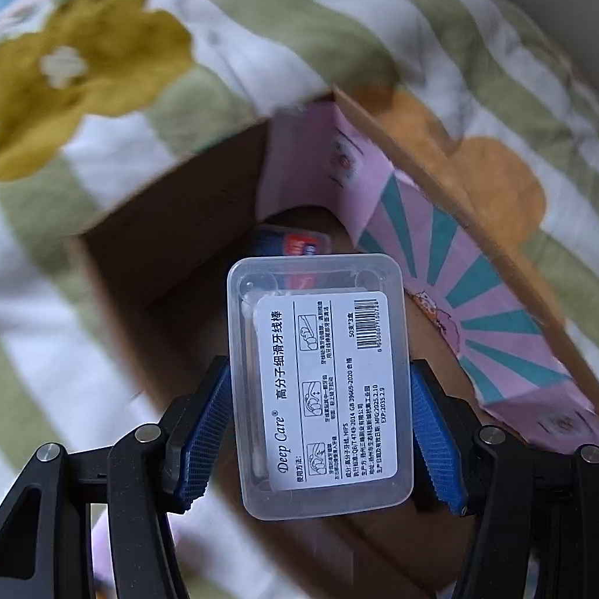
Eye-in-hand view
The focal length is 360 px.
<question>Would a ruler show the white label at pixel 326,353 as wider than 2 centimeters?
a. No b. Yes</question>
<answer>b.</answer>
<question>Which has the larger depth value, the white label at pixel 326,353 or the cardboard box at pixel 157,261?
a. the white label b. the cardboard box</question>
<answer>b.</answer>
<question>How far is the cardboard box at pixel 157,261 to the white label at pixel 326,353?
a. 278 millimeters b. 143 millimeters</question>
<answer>b.</answer>
